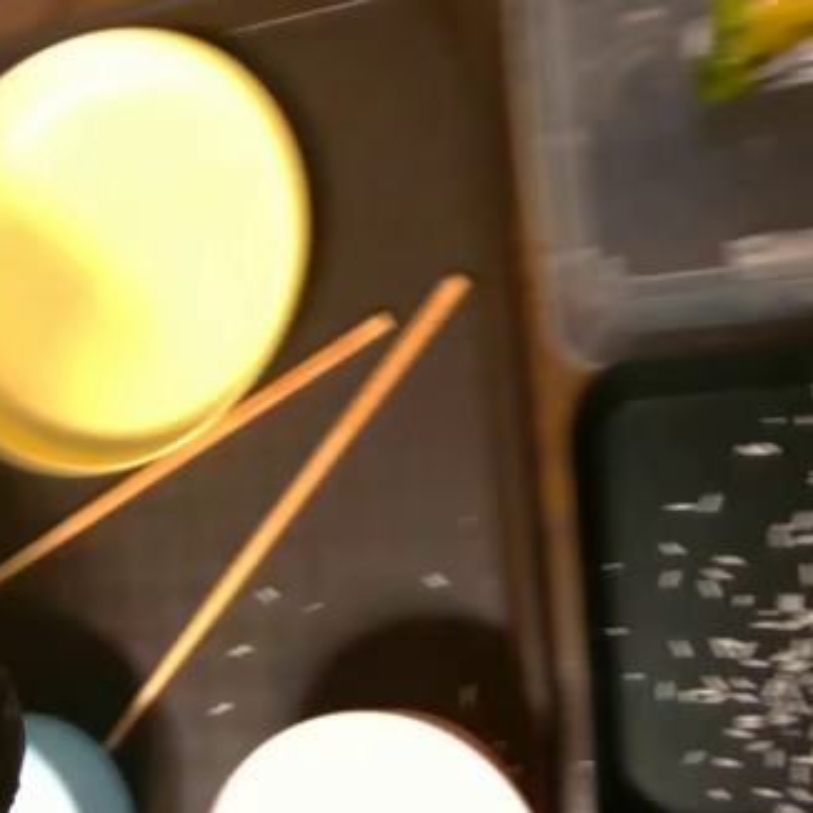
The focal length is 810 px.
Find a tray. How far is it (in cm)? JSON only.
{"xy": [676, 411], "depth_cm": 29.3}
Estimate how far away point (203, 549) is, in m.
0.334
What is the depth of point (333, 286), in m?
0.327
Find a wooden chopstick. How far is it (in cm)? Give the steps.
Location: (454, 286)
Endpoints: (106, 743), (462, 275)
Size in the image = sqrt((462 - 106)**2 + (743 - 275)**2) = 588 px
Physical size ~ 24.3 cm
Depth = focal length * physical size / size in the image = 810 * 24.3 / 588 = 33.5 cm
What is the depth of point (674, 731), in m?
0.287
